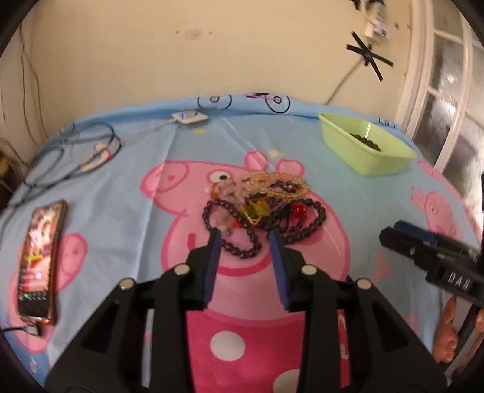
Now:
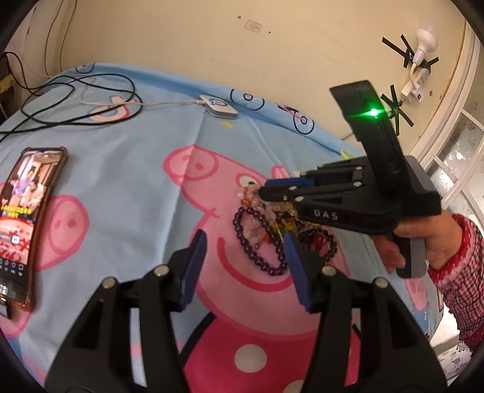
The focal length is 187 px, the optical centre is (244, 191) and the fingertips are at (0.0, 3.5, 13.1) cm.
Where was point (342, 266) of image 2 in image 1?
[335, 229]
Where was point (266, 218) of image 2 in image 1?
[234, 204]
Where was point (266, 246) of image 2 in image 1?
[236, 231]
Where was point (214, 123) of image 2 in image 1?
[187, 135]
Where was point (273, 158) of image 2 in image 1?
[247, 146]
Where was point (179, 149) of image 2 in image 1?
[153, 168]
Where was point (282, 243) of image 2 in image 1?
[251, 225]
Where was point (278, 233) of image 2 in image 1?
[245, 215]
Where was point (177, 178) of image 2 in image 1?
[151, 193]
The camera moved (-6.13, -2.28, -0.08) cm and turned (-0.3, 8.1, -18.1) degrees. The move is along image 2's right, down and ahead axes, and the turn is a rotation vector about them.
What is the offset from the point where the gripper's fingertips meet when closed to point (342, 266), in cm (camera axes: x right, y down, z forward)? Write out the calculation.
In image 1: (335, 229)
Lens distortion: too large to triangulate
Depth by eye ~ 18.6 cm
Right of the camera ~ 11.6 cm
Down from the camera ~ 8.8 cm
From the fingertips = (right, down, depth) - fingertips = (11.6, 8.8, 18.6) - (0.0, 3.5, 13.1) = (11.6, 5.3, 5.5) cm
Between the fingers? no
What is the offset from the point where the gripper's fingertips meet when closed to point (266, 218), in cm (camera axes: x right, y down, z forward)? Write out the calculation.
In image 1: (234, 204)
Lens distortion: small
Corrected for the turn = (234, 204) rotated by (0.3, -8.1, 18.1) degrees = (204, 195)
Disparity in x = 204 - 266 = -62 px
Pixels from centre = 204 - 244 = -40 px
Depth = (focal length * move right - pixels from centre * move ahead) / disparity = (187 * (-6.13) - (-40) * (-0.08)) / (-62) = (-1146.31 - 3.2) / (-62) = -1149.51 / (-62) = 18.5 cm
Right of the camera = (x - centre x) * depth / focal length = (266 - 244) * 18.5 / 187 = 2.2 cm
Down from the camera = (y - centre y) * depth / focal length = (218 - 191) * 18.5 / 187 = 2.7 cm
From the fingertips = (right, down, depth) - fingertips = (2.2, 2.7, 18.5) - (0.0, 3.5, 13.1) = (2.2, -0.8, 5.4) cm
Between the fingers? no
